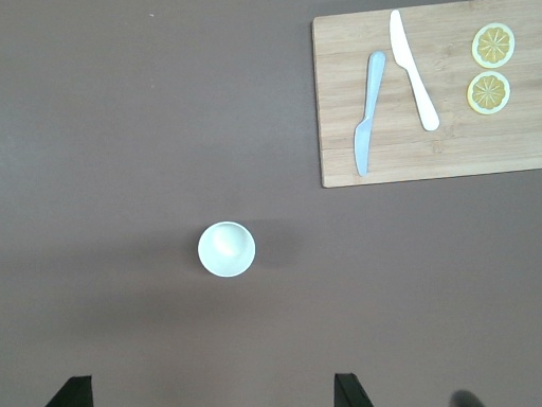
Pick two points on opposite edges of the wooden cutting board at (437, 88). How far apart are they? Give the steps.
Real size: about 23.9 cm
Edges: (430, 5), (446, 176)
Apparent size = sqrt((446 - 430)^2 + (176 - 5)^2) = 172 px
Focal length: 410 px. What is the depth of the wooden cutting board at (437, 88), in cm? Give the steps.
Distance = focal length * real size / apparent size = 410 * 23.9 / 172 = 57.0 cm
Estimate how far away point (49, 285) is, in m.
0.65
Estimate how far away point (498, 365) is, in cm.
65.1
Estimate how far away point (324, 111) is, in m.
0.59
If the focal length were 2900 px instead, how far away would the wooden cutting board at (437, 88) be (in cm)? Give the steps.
Distance = focal length * real size / apparent size = 2900 * 23.9 / 172 = 403.0 cm
